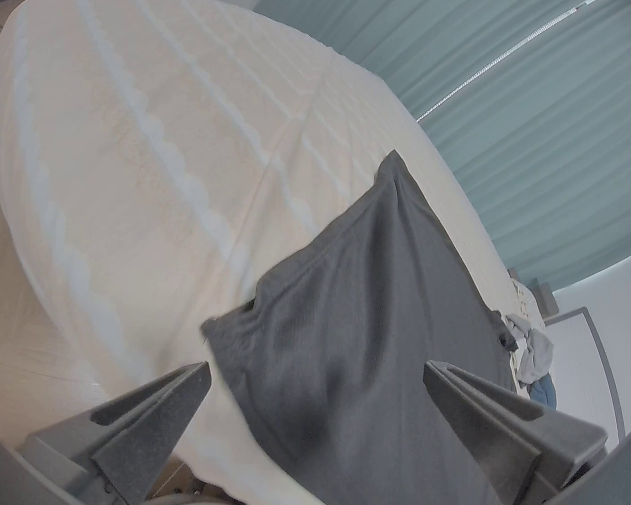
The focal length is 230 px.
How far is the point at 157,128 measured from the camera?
0.127 meters

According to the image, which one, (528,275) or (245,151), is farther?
(528,275)

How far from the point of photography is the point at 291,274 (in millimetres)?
147

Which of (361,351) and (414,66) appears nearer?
(361,351)

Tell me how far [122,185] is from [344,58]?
925mm

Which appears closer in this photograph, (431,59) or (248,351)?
(248,351)

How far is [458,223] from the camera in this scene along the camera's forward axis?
23.89 inches

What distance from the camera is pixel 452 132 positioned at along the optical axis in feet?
4.150

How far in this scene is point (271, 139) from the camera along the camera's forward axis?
200 millimetres

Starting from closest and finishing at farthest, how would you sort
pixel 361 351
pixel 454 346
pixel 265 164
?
pixel 361 351
pixel 265 164
pixel 454 346

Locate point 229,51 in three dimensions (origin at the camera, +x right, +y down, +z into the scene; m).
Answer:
(-0.108, -0.255, 0.227)

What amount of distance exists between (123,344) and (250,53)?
0.364m

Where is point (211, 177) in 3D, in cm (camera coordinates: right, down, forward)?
(-6.9, -5.0, 14.3)

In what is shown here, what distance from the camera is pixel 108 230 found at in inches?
3.66

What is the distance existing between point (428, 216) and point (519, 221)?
152.6 centimetres

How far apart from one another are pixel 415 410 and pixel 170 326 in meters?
0.198

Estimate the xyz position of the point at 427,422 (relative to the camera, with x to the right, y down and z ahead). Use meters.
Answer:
(0.102, 0.155, 0.171)

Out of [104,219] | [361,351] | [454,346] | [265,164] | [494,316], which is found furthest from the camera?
[494,316]

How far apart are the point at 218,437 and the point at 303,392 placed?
5.2 centimetres

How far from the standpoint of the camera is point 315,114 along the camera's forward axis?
0.290 meters

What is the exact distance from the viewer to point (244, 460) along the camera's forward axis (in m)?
0.096

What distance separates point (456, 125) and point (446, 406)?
66.12 inches

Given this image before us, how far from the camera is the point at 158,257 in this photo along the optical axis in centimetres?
10.5
